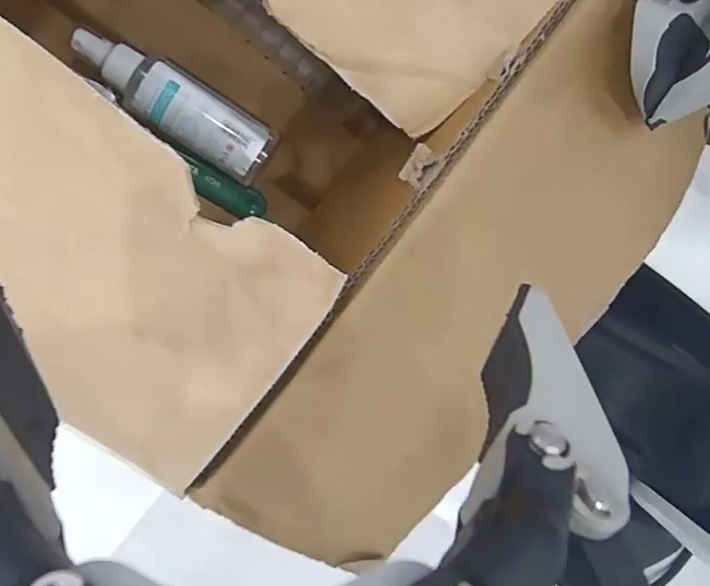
depth to the spot at [582, 348]:
800 mm
depth to the spot at [454, 302]:
241 mm
depth to the spot at [519, 577]:
72 mm
depth to the spot at [287, 237]:
203 mm
